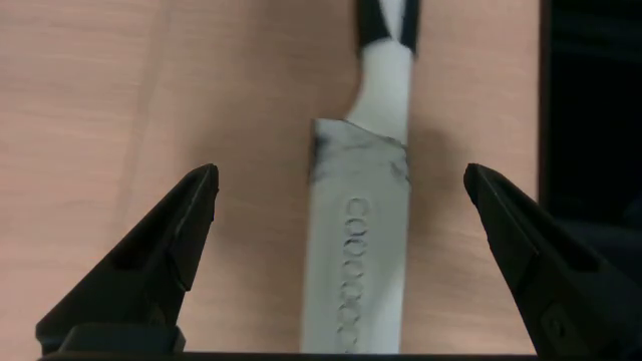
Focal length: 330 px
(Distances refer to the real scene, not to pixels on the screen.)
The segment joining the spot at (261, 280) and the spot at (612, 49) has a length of 23.9 centimetres.
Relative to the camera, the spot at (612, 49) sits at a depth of 19.2 centimetres.
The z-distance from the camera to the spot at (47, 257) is 16.2 centimetres.
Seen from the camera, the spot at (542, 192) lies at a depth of 17.8 centimetres.
